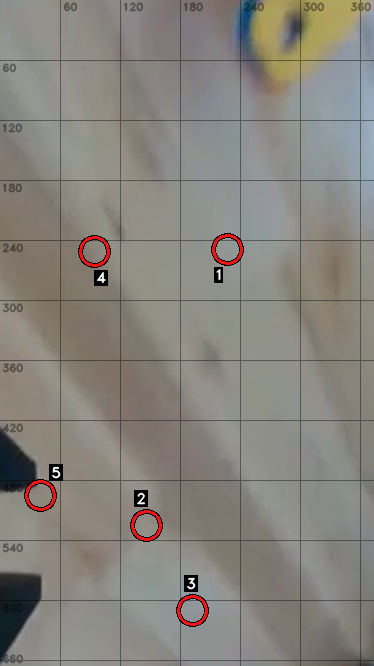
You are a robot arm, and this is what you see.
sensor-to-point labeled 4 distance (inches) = 10.4
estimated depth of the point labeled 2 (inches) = 11.8
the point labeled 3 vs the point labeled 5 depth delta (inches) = 3.0
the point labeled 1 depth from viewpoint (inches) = 12.2
